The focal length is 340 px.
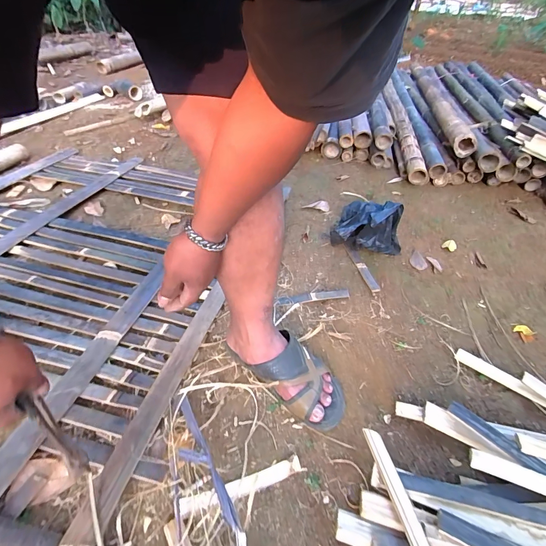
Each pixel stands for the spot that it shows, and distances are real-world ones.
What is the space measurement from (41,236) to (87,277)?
0.229 m

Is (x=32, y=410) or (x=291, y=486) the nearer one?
(x=32, y=410)

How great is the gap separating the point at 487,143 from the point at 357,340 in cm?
108.8

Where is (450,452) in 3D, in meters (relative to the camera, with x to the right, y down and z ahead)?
(0.302, 0.300, 0.568)

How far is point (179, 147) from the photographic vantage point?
1400 millimetres

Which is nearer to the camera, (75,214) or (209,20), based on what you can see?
(209,20)

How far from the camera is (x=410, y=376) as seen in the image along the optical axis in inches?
26.78

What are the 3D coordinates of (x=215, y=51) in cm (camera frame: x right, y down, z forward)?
(-6.0, -23.7, 34.7)

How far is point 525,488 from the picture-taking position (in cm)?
49.2

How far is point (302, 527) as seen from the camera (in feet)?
1.684

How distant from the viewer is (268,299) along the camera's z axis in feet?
1.958

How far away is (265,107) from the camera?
0.291 meters

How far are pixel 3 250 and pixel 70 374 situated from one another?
1.475ft

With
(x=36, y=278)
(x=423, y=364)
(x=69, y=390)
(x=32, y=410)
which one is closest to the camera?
(x=32, y=410)

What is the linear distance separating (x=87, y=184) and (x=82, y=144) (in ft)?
1.232

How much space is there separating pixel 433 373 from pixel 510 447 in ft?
0.581

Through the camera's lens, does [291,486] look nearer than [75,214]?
Yes

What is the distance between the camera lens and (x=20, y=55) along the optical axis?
17.76 inches

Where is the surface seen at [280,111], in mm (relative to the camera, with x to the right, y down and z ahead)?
(8, -142, 285)

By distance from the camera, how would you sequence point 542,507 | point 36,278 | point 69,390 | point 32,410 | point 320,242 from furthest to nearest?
1. point 320,242
2. point 36,278
3. point 69,390
4. point 542,507
5. point 32,410

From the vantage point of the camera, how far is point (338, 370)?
691 millimetres

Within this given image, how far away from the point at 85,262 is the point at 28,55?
0.516 meters

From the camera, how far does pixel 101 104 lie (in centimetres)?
192.1
